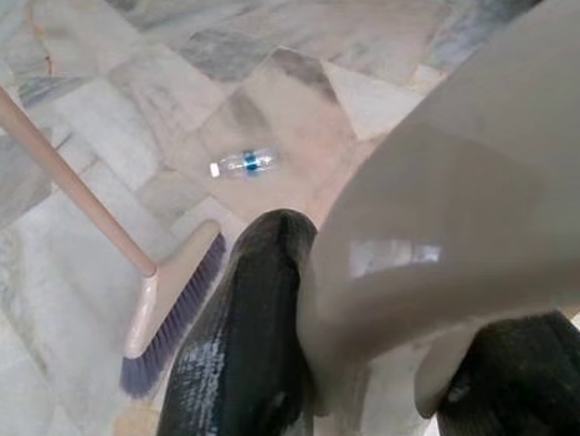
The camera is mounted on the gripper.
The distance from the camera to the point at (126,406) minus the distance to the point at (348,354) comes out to sixty-seven centimetres.
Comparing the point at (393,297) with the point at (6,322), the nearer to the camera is the point at (393,297).
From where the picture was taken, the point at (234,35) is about one hundred fifteen centimetres away.
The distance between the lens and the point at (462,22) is one hundred eleven centimetres.
